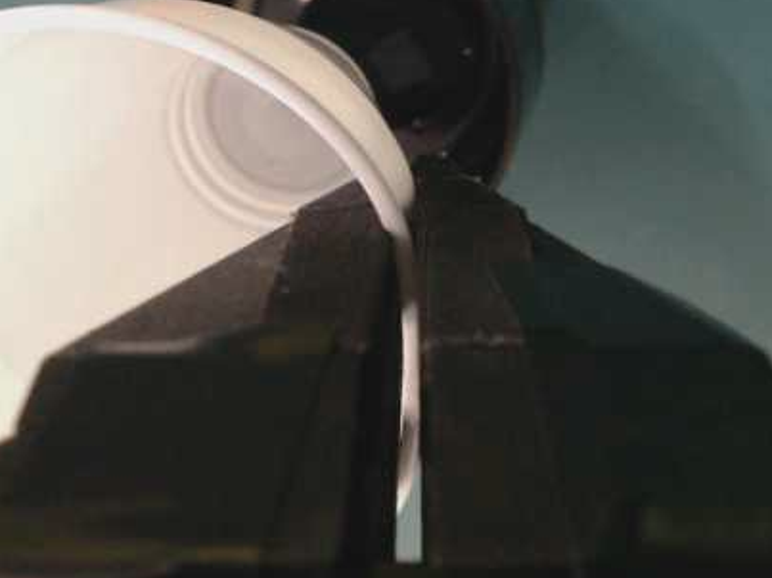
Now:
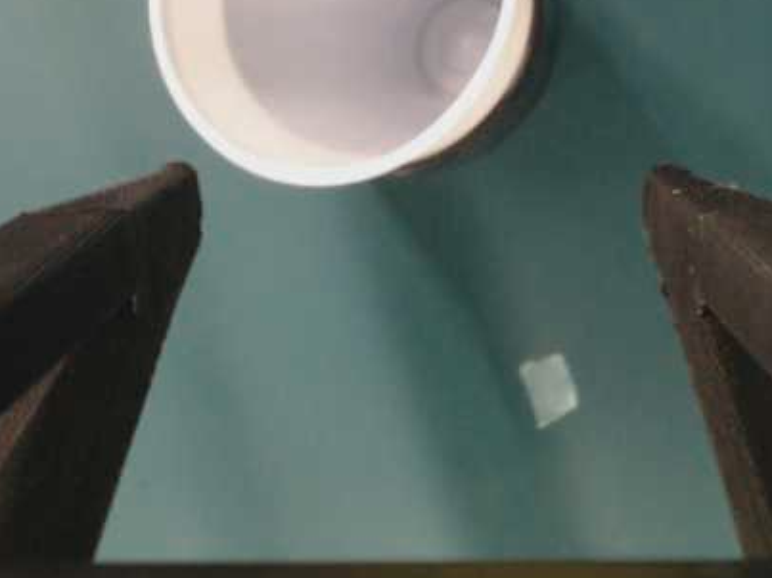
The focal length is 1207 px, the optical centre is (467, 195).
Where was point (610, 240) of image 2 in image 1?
[647, 225]
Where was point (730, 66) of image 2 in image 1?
[754, 10]
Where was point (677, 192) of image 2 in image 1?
on the gripper
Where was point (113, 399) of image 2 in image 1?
on the gripper
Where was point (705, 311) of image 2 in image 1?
on the gripper
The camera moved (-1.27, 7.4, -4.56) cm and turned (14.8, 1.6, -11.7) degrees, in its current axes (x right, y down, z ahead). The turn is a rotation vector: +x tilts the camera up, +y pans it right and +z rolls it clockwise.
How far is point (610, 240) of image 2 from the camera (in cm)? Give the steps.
Match in image 1: (647, 225)
Lens distortion: small
Corrected for the turn = (647, 225) rotated by (-14.8, -1.6, 11.7) degrees = (577, 578)
Disparity in y = 578 - 240 = 338 px
Pixels from centre = 578 - 195 = 383 px
Depth = (focal length · move down - pixels from centre · move ahead) / disparity = (1207 · 7.4 - 383 · (-4.56)) / 338 = (8931.8 - (-1746.48)) / 338 = 10678.28 / 338 = 31.6 cm
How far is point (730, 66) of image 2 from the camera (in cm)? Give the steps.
Match in image 1: (754, 10)
Lens distortion: small
Corrected for the turn = (754, 10) rotated by (-14.8, -1.6, 11.7) degrees = (718, 380)
Disparity in y = 380 - 66 = 314 px
Pixels from centre = 380 - 195 = 185 px
Depth = (focal length · move down - pixels from centre · move ahead) / disparity = (1207 · 7.4 - 185 · (-4.56)) / 314 = (8931.8 - (-843.6)) / 314 = 9775.4 / 314 = 31.1 cm
